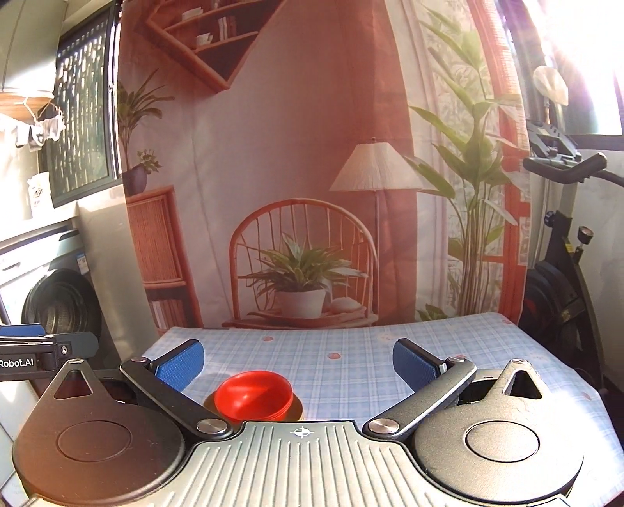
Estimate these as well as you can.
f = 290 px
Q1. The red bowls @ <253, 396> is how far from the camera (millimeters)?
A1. The range from the camera to the red bowls @ <253, 396> is 457 mm.

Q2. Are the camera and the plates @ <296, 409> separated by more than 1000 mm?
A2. no

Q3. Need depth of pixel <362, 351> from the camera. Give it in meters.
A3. The camera is separated from pixel <362, 351> by 0.62 m.

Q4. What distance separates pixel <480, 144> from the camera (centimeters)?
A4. The range from the camera to pixel <480, 144> is 63 cm.

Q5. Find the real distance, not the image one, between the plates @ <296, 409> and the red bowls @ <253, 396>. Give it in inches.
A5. The plates @ <296, 409> and the red bowls @ <253, 396> are 3 in apart.

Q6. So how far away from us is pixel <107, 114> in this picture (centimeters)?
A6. In camera coordinates, pixel <107, 114> has a depth of 115 cm.

